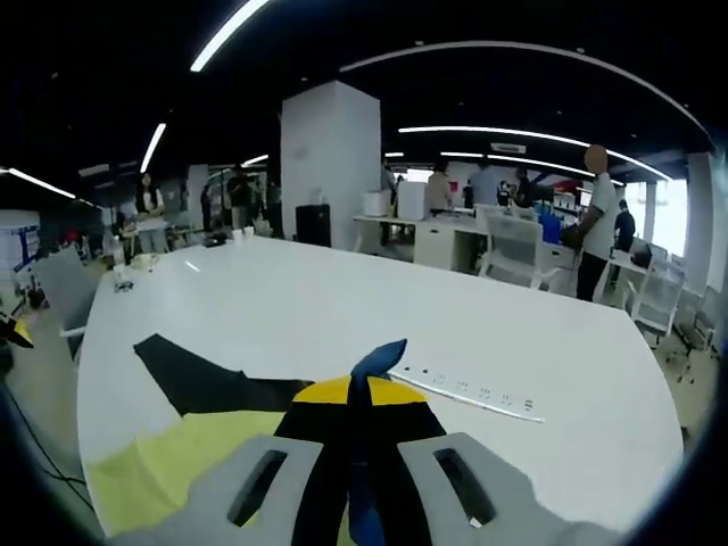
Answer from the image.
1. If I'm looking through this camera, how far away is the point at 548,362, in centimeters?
35.8 cm
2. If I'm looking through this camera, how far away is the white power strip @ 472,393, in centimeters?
32.7 cm
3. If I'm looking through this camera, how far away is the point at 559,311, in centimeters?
53.8 cm
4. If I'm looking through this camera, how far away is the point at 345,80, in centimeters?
232.3 cm
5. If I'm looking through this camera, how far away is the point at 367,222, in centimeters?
317.1 cm
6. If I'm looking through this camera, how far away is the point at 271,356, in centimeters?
42.4 cm
